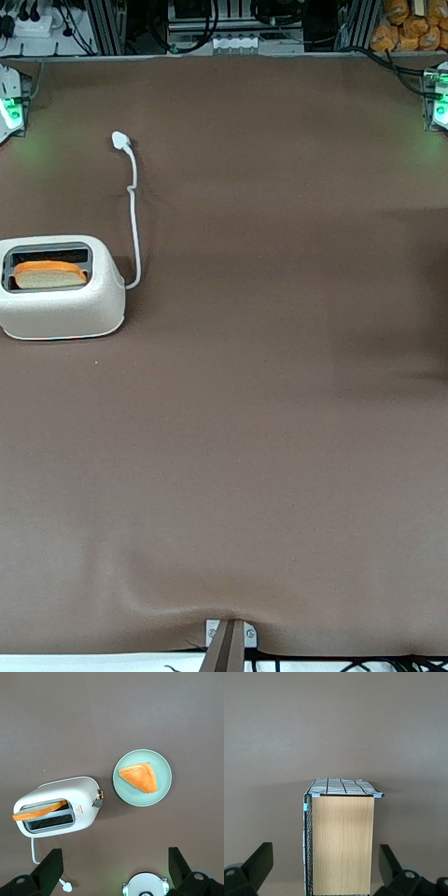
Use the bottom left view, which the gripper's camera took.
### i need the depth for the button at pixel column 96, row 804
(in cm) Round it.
I'd say 52 centimetres.

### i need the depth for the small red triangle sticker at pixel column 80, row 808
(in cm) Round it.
I'd say 50 centimetres.

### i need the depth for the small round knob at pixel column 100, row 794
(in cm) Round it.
I'd say 61 centimetres.

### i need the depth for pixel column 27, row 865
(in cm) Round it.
I'd say 76 centimetres.

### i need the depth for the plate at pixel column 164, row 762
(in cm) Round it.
I'd say 60 centimetres.

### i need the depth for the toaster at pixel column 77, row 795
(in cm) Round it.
I'd say 50 centimetres.

